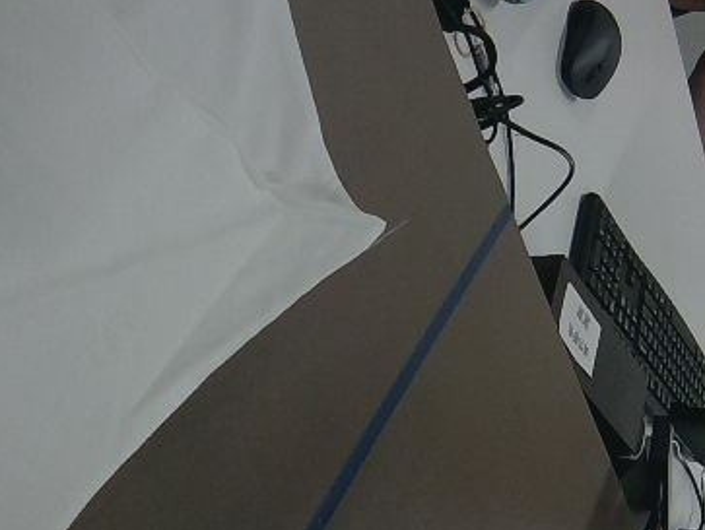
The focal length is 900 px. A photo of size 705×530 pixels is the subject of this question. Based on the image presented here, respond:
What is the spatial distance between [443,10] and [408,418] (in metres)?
0.353

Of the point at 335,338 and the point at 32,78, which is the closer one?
the point at 32,78

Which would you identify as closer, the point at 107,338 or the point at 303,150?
the point at 107,338

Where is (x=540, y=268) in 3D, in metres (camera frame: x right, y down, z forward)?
(0.153, 0.003, 0.735)

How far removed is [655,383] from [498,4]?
49.0 cm

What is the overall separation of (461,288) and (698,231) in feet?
2.758

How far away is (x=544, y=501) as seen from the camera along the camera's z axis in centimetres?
60.7

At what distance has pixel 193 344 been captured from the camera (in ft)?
1.131

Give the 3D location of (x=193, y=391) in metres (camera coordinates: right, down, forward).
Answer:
(-0.061, 0.048, 0.342)

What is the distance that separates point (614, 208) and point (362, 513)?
652 mm

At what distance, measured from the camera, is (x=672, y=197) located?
45.76 inches

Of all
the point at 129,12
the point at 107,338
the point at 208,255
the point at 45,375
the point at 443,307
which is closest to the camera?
the point at 45,375

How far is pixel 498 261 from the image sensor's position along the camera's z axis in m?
0.565

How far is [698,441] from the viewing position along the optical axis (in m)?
0.746

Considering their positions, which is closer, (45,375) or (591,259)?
(45,375)

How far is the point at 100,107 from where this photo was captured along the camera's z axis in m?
0.324

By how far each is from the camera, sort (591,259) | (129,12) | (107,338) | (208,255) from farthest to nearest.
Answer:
(591,259), (208,255), (129,12), (107,338)

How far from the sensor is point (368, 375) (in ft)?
1.473

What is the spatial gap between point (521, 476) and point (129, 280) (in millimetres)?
343

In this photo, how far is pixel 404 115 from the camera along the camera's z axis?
0.486 m

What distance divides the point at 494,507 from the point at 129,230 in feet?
1.051

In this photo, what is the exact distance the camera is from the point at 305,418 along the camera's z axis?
0.410 metres

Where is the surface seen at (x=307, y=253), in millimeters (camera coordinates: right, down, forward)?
(-19, -5, 387)
